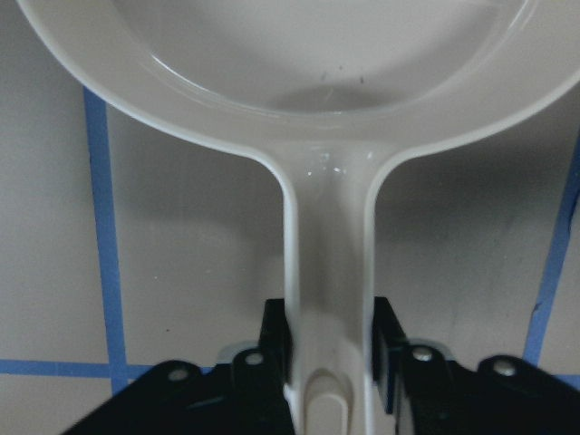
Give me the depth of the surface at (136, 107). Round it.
Roughly 15 cm from the viewpoint.
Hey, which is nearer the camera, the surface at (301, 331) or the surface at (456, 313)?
The surface at (301, 331) is closer to the camera.
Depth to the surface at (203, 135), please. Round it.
Somewhere near 15 cm.
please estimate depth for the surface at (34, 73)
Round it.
Maybe 19 cm.
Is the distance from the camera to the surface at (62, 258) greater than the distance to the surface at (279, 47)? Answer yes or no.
Yes.
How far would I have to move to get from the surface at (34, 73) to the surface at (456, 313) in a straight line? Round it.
They're about 24 cm apart.
